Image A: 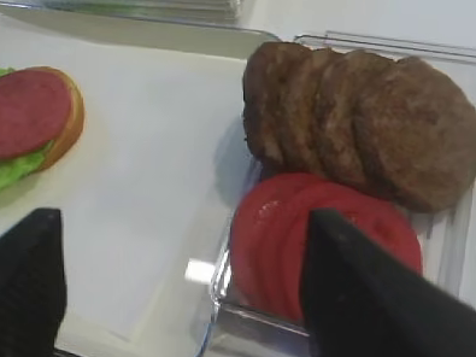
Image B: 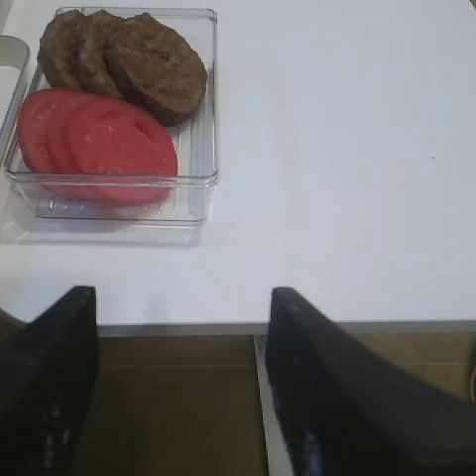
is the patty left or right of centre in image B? Left.
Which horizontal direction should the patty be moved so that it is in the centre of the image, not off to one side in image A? Left.
